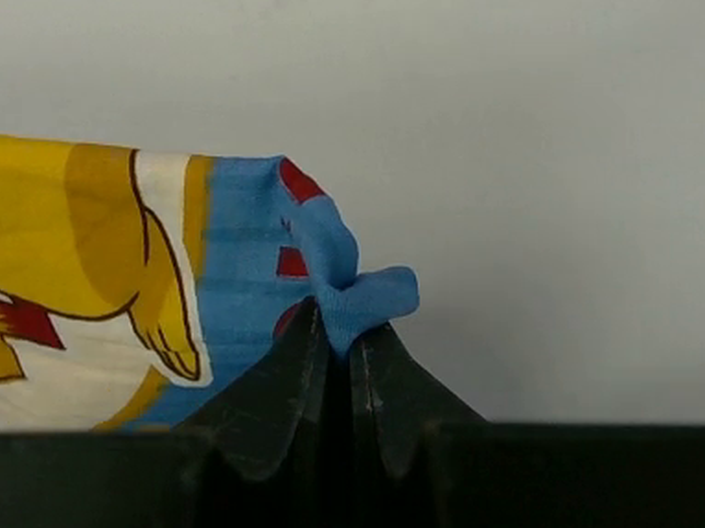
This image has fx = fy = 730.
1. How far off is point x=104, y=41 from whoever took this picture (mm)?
401
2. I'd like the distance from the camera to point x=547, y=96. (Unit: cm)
35.9
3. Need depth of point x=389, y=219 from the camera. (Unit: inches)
14.2
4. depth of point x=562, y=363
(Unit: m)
0.339
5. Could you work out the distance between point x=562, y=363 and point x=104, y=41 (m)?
0.300
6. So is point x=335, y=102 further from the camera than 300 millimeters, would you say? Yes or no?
yes
